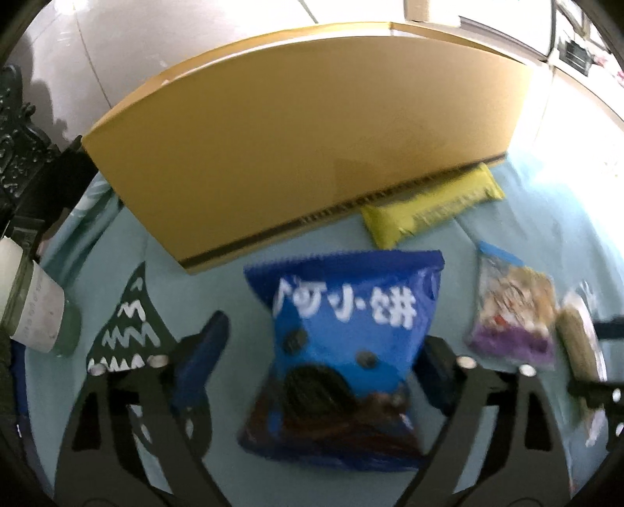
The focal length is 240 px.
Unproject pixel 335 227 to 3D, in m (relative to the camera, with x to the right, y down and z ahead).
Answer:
(0.017, -0.015, 0.164)

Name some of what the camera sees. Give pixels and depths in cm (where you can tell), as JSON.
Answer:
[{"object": "yellow cardboard box", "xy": [304, 128], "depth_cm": 10.2}, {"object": "white label", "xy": [35, 312]}, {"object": "blue cookie bag", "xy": [343, 343], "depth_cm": 7.2}]

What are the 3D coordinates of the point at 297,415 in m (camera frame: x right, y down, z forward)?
(-0.004, 0.052, 0.062)

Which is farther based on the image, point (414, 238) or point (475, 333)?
point (414, 238)

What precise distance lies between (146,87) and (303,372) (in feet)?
0.825

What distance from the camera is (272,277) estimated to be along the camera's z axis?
89 millimetres

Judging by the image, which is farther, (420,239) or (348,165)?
(420,239)

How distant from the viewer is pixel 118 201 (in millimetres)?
206

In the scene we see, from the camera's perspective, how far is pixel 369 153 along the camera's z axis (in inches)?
4.94

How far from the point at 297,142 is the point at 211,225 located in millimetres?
67

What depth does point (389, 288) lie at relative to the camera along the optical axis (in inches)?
3.24

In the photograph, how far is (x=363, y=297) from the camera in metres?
0.080

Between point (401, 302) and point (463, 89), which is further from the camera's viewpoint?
point (463, 89)

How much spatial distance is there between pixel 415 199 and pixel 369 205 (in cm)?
3.3

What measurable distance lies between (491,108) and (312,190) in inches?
6.00

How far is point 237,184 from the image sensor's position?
4.50 inches

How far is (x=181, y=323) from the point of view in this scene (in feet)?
0.445

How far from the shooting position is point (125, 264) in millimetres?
167
